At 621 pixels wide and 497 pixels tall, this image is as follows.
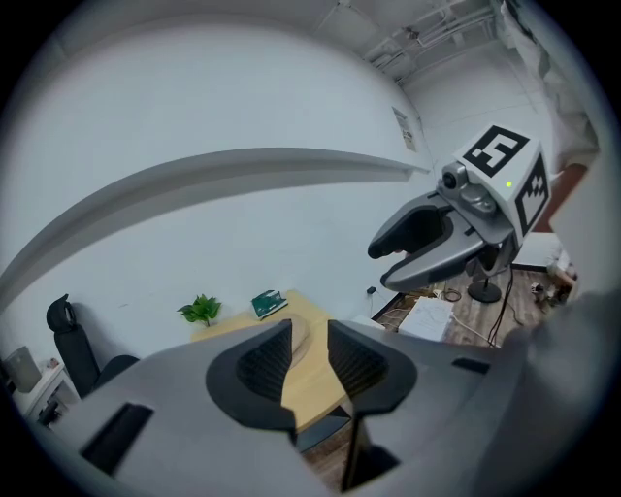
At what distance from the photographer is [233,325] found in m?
0.622

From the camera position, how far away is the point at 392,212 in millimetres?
1425

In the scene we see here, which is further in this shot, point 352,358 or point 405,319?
point 405,319

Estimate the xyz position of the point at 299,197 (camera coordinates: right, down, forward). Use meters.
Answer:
(-0.070, -0.315, 0.883)

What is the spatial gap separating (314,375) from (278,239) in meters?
0.668

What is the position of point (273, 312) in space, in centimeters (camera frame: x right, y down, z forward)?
(-18.1, 31.2, 66.6)

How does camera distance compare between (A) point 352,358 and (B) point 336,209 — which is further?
(B) point 336,209

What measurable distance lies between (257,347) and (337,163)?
121.5cm

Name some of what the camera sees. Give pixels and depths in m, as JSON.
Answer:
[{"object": "box", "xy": [269, 305], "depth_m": 0.668}]

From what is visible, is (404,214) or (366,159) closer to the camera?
(404,214)

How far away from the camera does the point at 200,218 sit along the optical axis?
2.024 ft

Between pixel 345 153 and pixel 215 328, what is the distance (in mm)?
1308

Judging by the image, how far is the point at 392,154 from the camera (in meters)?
1.165

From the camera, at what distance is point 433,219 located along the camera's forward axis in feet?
0.455

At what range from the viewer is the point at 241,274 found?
2.388 ft

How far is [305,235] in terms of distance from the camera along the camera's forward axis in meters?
0.912

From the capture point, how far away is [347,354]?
0.078 metres

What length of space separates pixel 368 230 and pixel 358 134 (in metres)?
0.783
